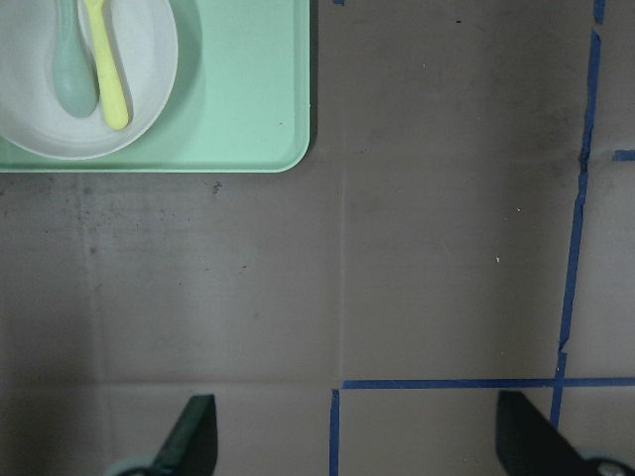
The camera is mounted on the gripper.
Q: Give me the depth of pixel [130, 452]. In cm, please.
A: Roughly 49.3 cm.
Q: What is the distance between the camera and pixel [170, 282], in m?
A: Roughly 0.456 m.
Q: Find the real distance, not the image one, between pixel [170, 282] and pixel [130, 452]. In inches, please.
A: Roughly 7.8 in.
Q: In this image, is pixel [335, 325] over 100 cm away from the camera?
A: No.
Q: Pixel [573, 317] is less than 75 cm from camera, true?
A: Yes.
